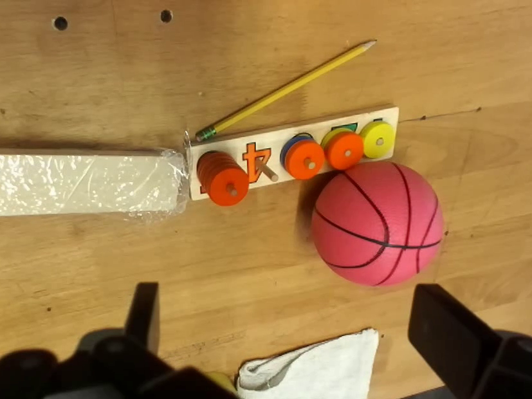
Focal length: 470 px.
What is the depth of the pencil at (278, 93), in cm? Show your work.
Actual span ≈ 18.3 cm
Edges: (195, 139), (376, 41)
Apparent span = √((376 - 195)² + (139 - 41)²) = 206 px
Distance from the camera = focal length · actual span / apparent span = 470 · 18.3 / 206 = 41.8 cm
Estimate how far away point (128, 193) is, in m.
0.41
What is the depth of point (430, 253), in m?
0.42
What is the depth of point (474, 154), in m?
0.53
